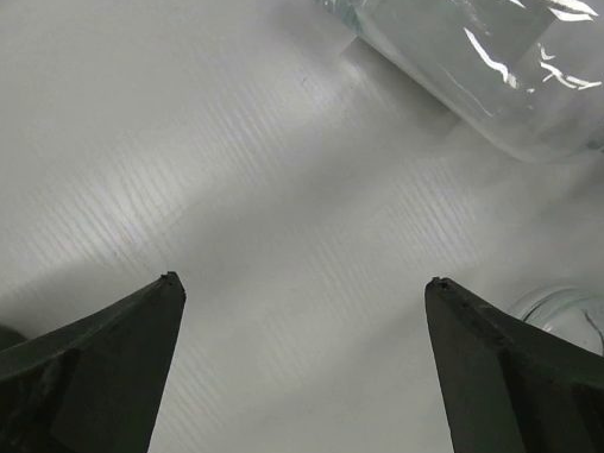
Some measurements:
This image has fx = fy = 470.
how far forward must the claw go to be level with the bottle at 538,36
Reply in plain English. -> 14.0 cm.
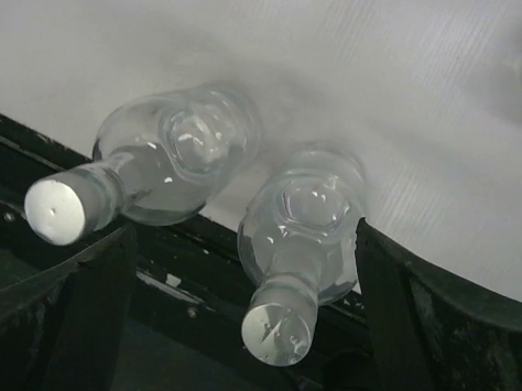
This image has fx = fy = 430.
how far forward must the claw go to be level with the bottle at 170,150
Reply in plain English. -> 10.7 cm.
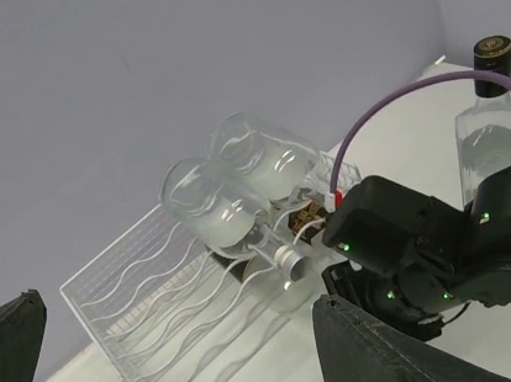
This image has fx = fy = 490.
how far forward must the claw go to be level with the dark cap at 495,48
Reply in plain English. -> 31.3 cm.
